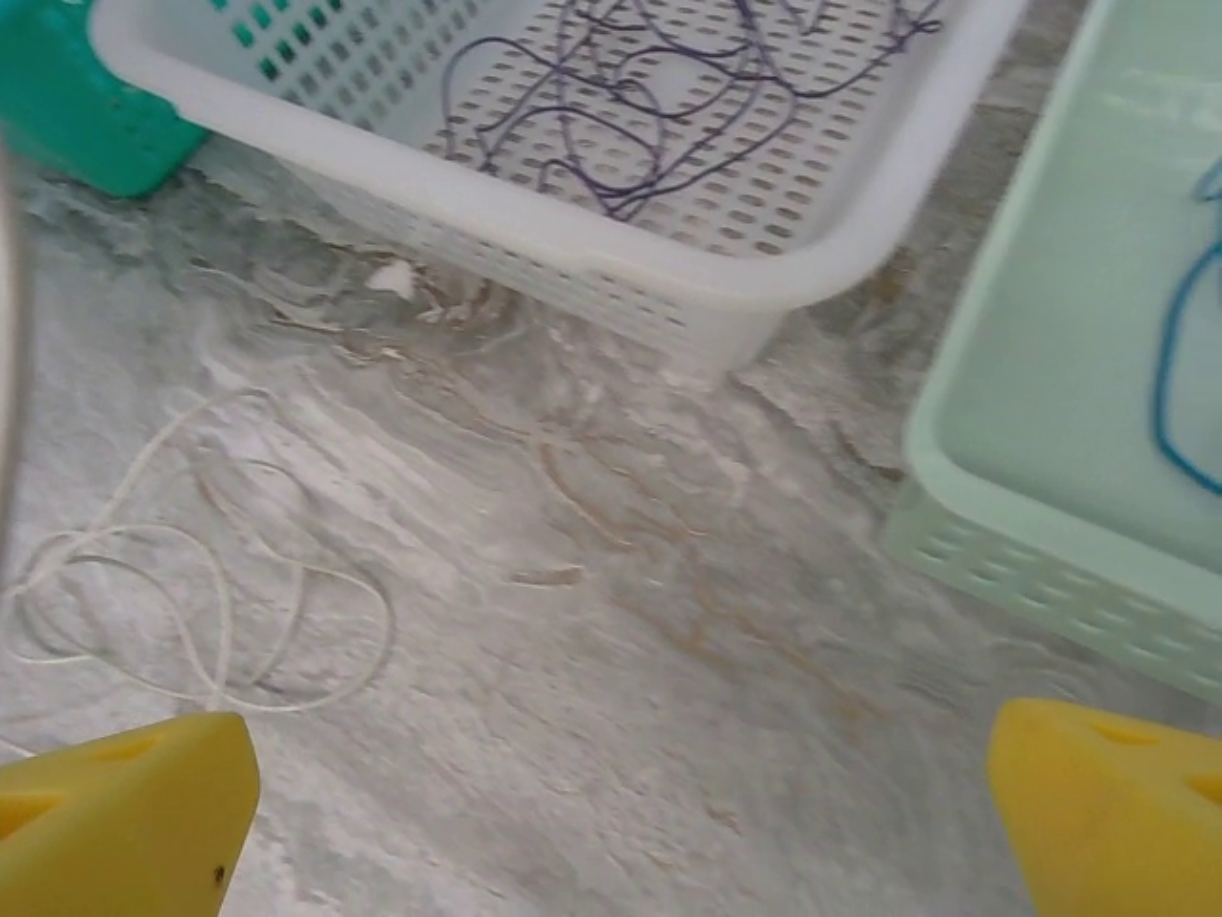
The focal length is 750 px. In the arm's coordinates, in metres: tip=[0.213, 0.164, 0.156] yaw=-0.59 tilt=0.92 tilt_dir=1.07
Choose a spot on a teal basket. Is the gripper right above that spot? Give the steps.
Teal basket: pixel (69, 115)
Where the gripper would land: (681, 799)
Error right in the picture ≈ -0.222 m
Error up in the picture ≈ 0.246 m
Picture right, in the arm's axes = (cos(yaw), sin(yaw)) = (cos(-0.59), sin(-0.59)) = (0.831, -0.556)
Picture up, in the arm's axes = (-sin(yaw), cos(yaw)) = (0.556, 0.831)
Move = error right × picture right + error up × picture up = -0.222 × (0.831, -0.556) + 0.246 × (0.556, 0.831) = (-0.048, 0.328) m
Goal = tip + move = (0.213, 0.164) + (-0.048, 0.328) = (0.165, 0.492) m
Distance to move = √((-0.048)² + 0.328²) = 0.331 m
Lined up (within 0.02 m)? 0.331 ≥ 0.02, so no
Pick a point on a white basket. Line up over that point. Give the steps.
White basket: pixel (329, 85)
Where the gripper would land: (681, 799)
Error right in the picture ≈ -0.123 m
Error up in the picture ≈ 0.261 m
Picture right, in the arm's axes = (cos(yaw), sin(yaw)) = (cos(-0.59), sin(-0.59)) = (0.831, -0.556)
Picture up, in the arm's axes = (-sin(yaw), cos(yaw)) = (0.556, 0.831)
Move = error right × picture right + error up × picture up = -0.123 × (0.831, -0.556) + 0.261 × (0.556, 0.831) = (0.043, 0.285) m
Goal = tip + move = (0.213, 0.164) + (0.043, 0.285) = (0.256, 0.449) m
Distance to move = √(0.043² + 0.285²) = 0.288 m
Already lined up (within 0.02 m)? 0.288 ≥ 0.02, so no
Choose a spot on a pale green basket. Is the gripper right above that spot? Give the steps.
Pale green basket: pixel (1089, 533)
Where the gripper would land: (681, 799)
Error right in the picture ≈ 0.092 m
Error up in the picture ≈ 0.044 m
Picture right, in the arm's axes = (cos(yaw), sin(yaw)) = (cos(-0.59), sin(-0.59)) = (0.831, -0.556)
Picture up, in the arm's axes = (-sin(yaw), cos(yaw)) = (0.556, 0.831)
Move = error right × picture right + error up × picture up = 0.092 × (0.831, -0.556) + 0.044 × (0.556, 0.831) = (0.101, -0.015) m
Goal = tip + move = (0.213, 0.164) + (0.101, -0.015) = (0.314, 0.149) m
Distance to move = √(0.101² + (-0.015)²) = 0.102 m
Lined up (within 0.02 m)? 0.102 ≥ 0.02, so no
